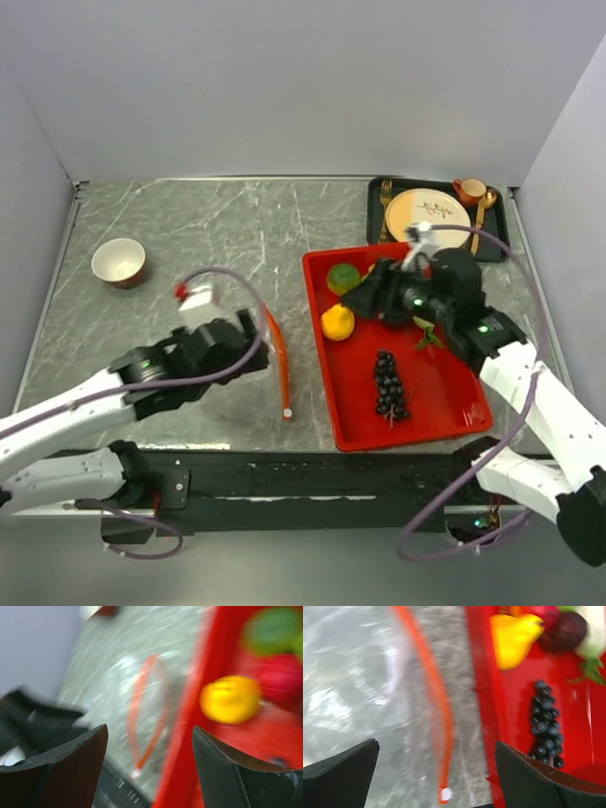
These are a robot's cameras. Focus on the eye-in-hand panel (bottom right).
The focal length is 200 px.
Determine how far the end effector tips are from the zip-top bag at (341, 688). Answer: 17.4 centimetres
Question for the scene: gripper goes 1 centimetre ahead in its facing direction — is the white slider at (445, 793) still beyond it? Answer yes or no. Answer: yes
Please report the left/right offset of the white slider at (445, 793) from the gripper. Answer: right by 0.7 centimetres
